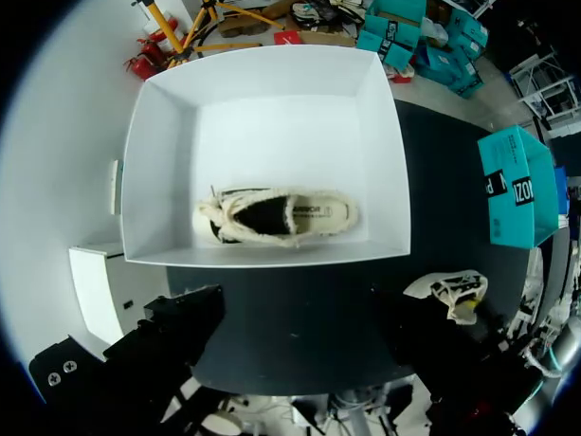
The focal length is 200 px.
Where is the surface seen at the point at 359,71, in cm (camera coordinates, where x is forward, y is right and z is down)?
(25.4, 11.4, -24.5)

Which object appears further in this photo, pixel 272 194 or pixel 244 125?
pixel 244 125

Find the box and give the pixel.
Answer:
(271, 111)

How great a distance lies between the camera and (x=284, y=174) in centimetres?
34.2

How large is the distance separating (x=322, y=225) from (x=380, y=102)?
0.211 metres

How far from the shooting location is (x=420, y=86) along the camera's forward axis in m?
1.002

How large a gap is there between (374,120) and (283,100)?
0.588ft

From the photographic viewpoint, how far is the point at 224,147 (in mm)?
344

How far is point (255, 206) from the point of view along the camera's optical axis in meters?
0.280

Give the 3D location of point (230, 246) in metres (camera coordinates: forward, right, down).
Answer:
(0.338, -0.104, 0.050)

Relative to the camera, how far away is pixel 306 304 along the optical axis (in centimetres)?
34.3

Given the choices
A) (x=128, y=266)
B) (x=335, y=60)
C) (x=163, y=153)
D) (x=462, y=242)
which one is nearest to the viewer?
(x=335, y=60)

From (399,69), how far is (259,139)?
1.258 metres

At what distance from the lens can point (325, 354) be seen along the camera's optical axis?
0.342 metres

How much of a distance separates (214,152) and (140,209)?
0.565 ft

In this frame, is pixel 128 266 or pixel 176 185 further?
pixel 128 266

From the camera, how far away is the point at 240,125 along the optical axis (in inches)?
13.53

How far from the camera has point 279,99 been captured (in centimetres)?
34.2
